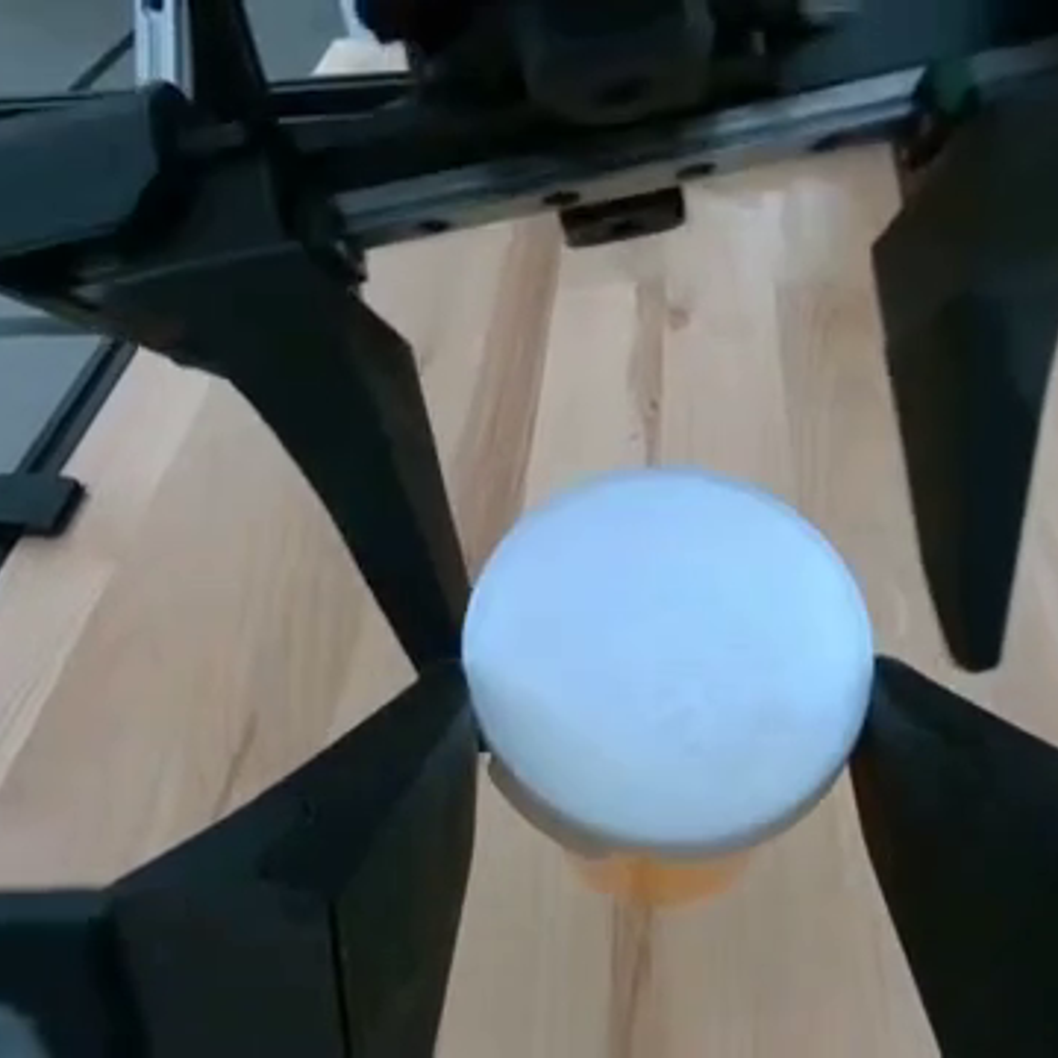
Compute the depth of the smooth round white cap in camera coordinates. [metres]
Approx. 0.102 m
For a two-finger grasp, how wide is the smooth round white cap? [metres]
Approx. 0.043 m
